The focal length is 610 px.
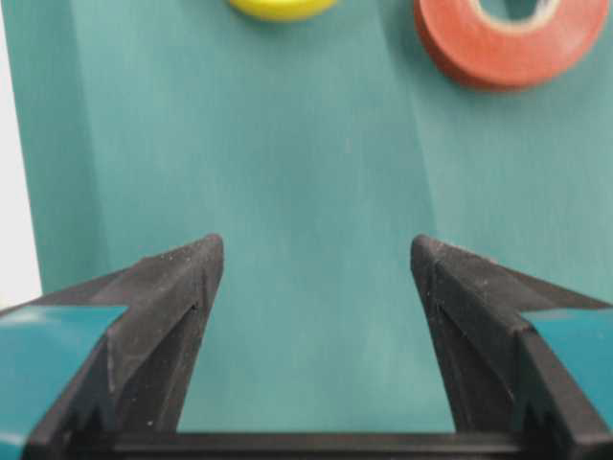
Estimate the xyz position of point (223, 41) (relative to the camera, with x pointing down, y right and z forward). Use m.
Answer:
(-0.078, -0.031, 0.258)

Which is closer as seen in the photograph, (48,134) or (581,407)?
(581,407)

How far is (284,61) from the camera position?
10.10 inches

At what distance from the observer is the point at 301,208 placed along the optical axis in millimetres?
254

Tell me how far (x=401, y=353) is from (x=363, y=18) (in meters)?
0.140

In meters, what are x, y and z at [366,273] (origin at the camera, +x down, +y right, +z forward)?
(0.020, 0.029, 0.252)

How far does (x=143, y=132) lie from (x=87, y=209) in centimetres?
4.0

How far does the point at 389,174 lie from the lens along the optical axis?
0.253 meters

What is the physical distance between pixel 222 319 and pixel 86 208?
0.243 feet

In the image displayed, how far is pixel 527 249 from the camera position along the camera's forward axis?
249 mm

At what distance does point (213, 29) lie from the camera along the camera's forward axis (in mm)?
258

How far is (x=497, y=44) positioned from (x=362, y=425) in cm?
16.0

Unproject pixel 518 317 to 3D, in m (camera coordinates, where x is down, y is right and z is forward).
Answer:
(0.015, 0.036, 0.100)

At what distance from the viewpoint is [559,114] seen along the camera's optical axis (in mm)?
251

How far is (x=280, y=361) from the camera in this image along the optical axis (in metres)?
0.251

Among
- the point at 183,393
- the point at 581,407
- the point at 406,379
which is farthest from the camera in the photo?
the point at 406,379

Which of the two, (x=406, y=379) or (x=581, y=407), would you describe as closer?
(x=581, y=407)

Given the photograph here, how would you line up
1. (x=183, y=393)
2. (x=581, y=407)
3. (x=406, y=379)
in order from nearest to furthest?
(x=581, y=407) → (x=183, y=393) → (x=406, y=379)

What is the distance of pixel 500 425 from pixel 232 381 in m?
0.151

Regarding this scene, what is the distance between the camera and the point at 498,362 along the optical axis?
0.104 metres

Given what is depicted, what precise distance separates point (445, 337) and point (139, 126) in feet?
0.556

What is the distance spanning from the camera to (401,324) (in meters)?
0.250
